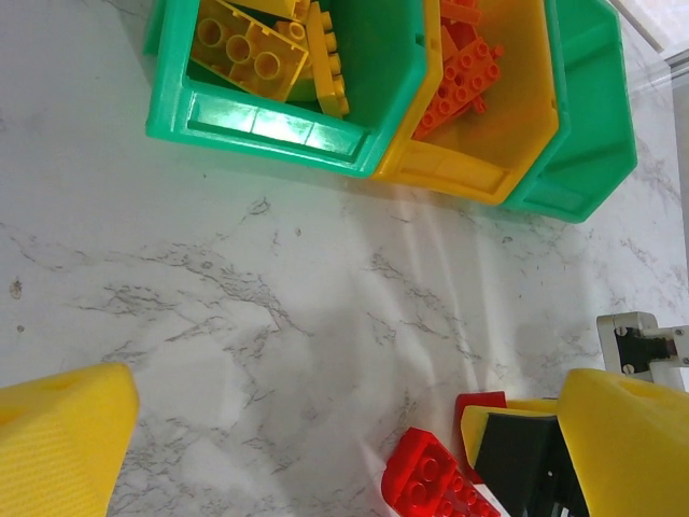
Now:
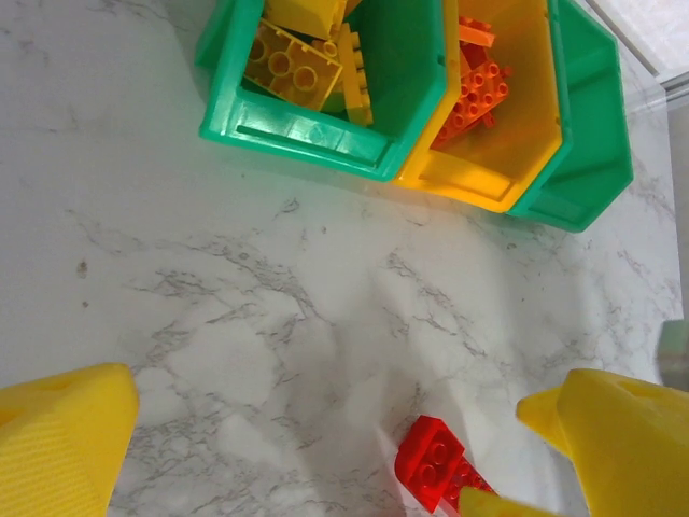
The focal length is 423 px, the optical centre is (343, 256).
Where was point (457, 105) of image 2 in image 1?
[441, 89]
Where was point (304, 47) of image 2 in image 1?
[265, 30]
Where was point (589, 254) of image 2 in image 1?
[591, 244]
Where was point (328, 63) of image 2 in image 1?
[292, 47]
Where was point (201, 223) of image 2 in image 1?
[157, 231]
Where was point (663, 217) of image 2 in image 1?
[668, 201]
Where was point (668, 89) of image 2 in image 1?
[672, 66]
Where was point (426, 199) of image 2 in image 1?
[413, 193]
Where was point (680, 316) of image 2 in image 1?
[687, 304]
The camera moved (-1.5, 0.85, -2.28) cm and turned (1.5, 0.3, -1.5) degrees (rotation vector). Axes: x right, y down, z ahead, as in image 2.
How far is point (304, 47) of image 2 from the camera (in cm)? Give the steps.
Same point in image 1: (265, 30)
Lens distortion: small
With the camera's turn undone = (265, 30) rotated by (-1.5, -0.3, 1.5) degrees = (270, 42)
Shift in x = 270 - 304 = -34 px
Pixels from centre = 270 - 343 = -73 px
Depth = (focal length * move right - pixels from centre * move ahead) / shift = (423 * (-1.5) - (-73) * (-2.28)) / (-34) = (-634.5 - 166.44) / (-34) = -800.94 / (-34) = 23.6 cm
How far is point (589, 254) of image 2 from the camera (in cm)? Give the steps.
Same point in image 1: (591, 244)
Lens distortion: small
With the camera's turn undone = (591, 244) rotated by (-1.5, -0.3, 1.5) degrees = (588, 262)
Shift in y = 262 - 254 = 8 px, too small to triangulate
Depth by eye ~ 46.8 cm
